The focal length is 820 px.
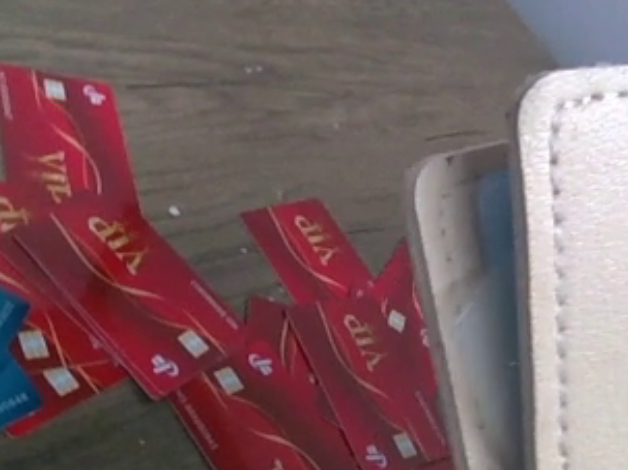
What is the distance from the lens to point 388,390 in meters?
0.358

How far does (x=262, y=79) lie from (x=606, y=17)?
0.391 m

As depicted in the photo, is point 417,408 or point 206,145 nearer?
point 417,408

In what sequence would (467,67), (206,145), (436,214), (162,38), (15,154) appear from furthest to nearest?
(467,67)
(162,38)
(206,145)
(15,154)
(436,214)

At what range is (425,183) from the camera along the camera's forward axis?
90 millimetres

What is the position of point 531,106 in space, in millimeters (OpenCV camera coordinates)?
(22, -13, 81)

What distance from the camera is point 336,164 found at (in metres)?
0.450

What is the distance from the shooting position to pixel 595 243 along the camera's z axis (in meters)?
0.084

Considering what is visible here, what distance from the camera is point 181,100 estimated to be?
42.0 cm

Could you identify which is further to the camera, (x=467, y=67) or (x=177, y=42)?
(x=467, y=67)

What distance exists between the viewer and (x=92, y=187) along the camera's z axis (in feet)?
1.159

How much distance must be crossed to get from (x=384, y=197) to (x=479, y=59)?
0.735 feet

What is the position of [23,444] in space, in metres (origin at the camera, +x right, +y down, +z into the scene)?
(-0.095, 0.069, 0.266)

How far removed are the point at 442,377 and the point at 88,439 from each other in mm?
215

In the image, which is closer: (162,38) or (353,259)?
(353,259)

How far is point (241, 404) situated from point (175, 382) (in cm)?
2.8

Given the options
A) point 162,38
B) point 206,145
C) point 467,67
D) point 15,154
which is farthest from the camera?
point 467,67

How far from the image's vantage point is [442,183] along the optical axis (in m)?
0.090

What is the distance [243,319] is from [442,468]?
108 millimetres

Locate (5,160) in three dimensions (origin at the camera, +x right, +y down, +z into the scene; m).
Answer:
(-0.124, -0.029, 0.339)

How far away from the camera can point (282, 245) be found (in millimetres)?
388

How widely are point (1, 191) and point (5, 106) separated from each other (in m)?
0.048

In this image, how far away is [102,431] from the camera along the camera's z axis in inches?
11.12
